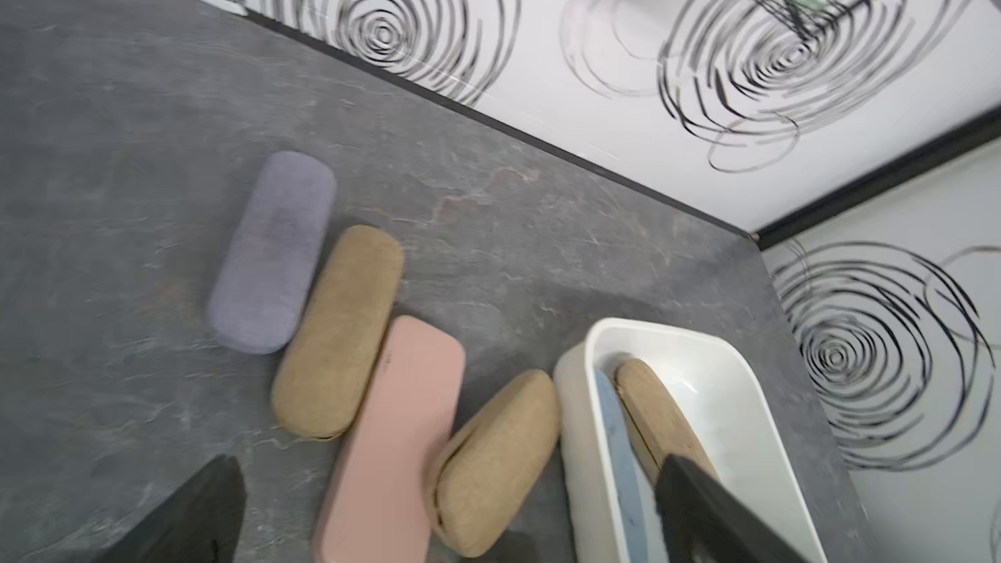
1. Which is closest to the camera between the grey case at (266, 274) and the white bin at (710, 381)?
the grey case
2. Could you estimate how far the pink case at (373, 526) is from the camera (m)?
0.282 m
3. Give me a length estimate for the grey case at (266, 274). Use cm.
15.3 cm
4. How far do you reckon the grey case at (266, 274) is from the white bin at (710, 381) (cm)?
47.0 cm
